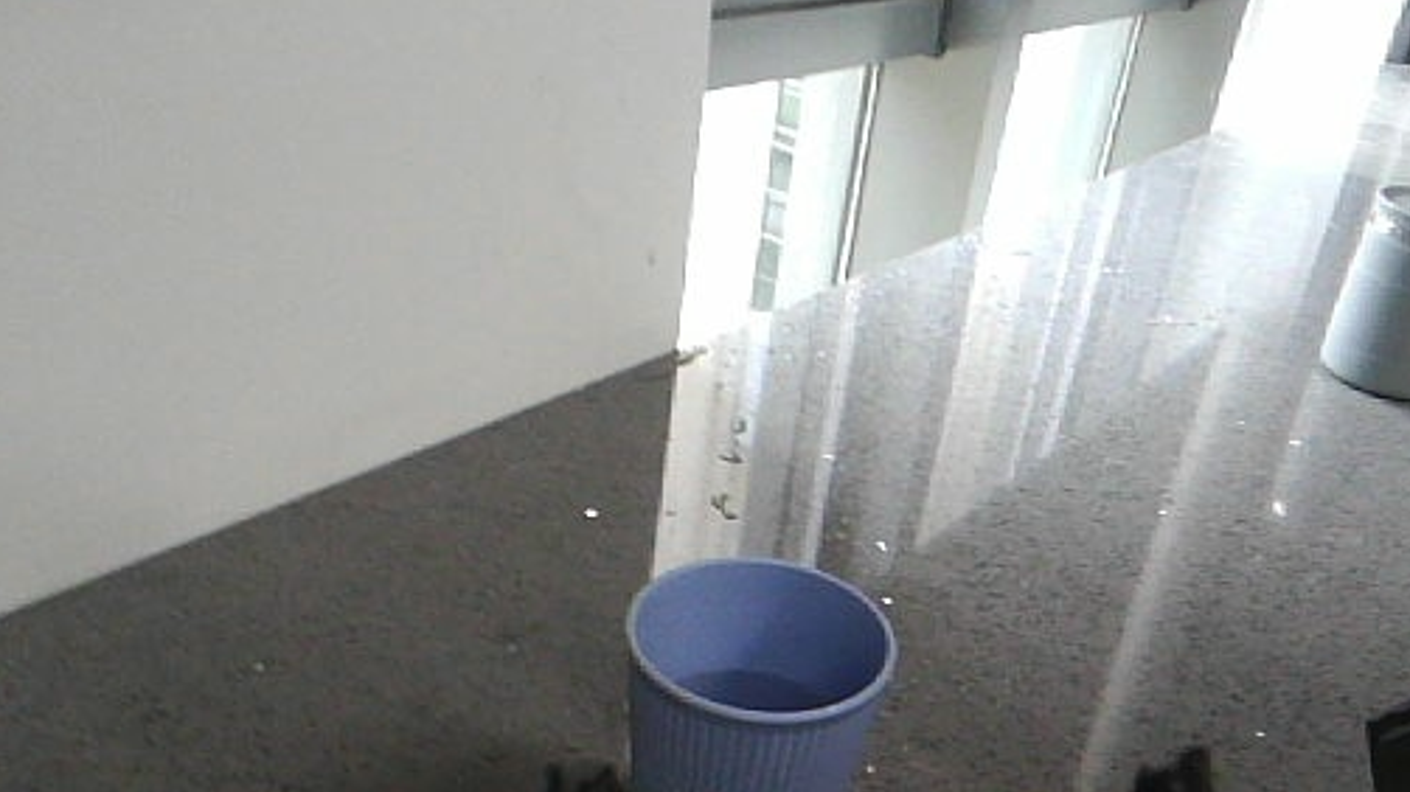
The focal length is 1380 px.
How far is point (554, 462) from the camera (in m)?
0.70
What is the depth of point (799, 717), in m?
0.39
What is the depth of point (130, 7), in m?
0.47
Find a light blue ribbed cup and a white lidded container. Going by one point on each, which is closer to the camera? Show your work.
Light blue ribbed cup: at (748, 754), depth ≈ 39.2 cm
White lidded container: at (1405, 285), depth ≈ 93.2 cm
Compare the depths: 39.2 < 93.2
Closer to the camera: light blue ribbed cup
